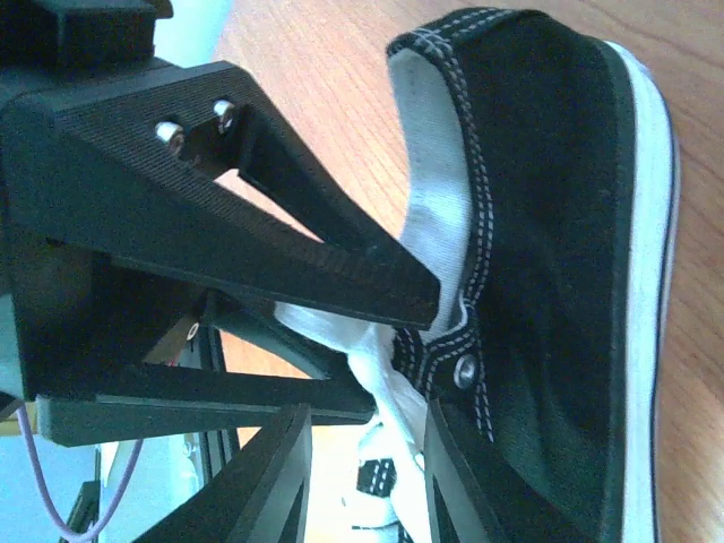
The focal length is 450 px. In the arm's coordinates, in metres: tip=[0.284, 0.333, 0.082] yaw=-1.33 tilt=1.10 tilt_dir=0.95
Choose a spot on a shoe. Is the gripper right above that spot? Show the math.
Shoe: at (541, 141)
Going straight down, the gripper lands at: (492, 424)
Error right in the image: about 0.029 m
Error up in the image: about 0.070 m
Image right, in the arm's axes = (cos(yaw), sin(yaw)) = (cos(-1.33), sin(-1.33)) = (0.238, -0.971)
Image up, in the arm's axes = (-sin(yaw), cos(yaw)) = (0.971, 0.238)
Move = error right * image right + error up * image up = 0.029 * (0.238, -0.971) + 0.070 * (0.971, 0.238) = (0.075, -0.011) m
New position = tip + move = (0.284, 0.333) + (0.075, -0.011) = (0.359, 0.322) m
Distance to move = sqrt(0.075^2 + (-0.011)^2) = 0.076 m
Lined up (within 0.02 m)? 0.076 >= 0.02, so no
